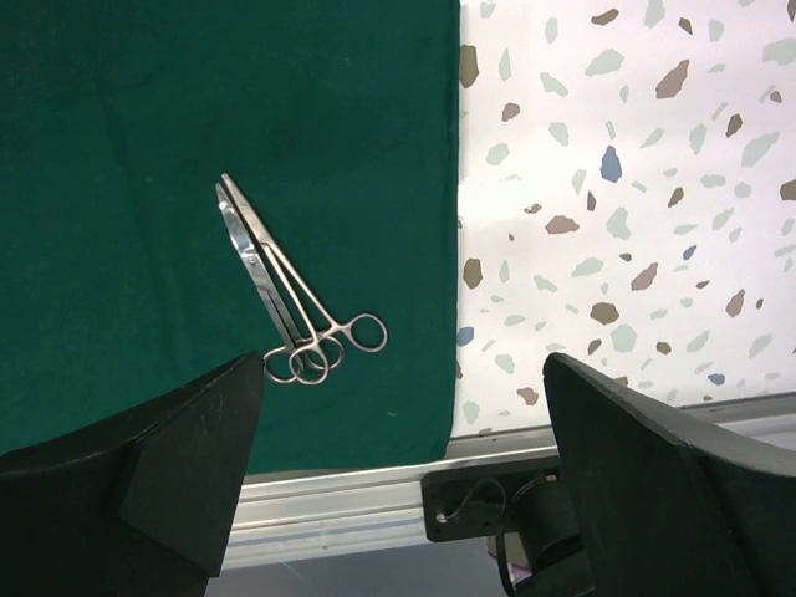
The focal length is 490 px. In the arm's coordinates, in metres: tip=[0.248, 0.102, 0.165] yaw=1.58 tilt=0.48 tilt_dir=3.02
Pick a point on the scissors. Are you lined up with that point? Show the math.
Scissors: pixel (311, 366)
Spot straight below the gripper: (387, 234)
Error right in the picture ≈ -0.052 m
Error up in the picture ≈ -0.089 m
Picture right, in the arm's axes = (cos(yaw), sin(yaw)) = (cos(1.58), sin(1.58)) = (-0.009, 1.000)
Picture up, in the arm's axes = (-sin(yaw), cos(yaw)) = (-1.000, -0.009)
Move = error right × picture right + error up × picture up = -0.052 × (-0.009, 1.000) + (-0.089) × (-1.000, -0.009) = (0.089, -0.051) m
New position = tip + move = (0.248, 0.102) + (0.089, -0.051) = (0.337, 0.051) m
Length of the move = √(0.089² + (-0.051)²) = 0.103 m
Lined up (within 0.02 m)? 0.103 ≥ 0.02, so no
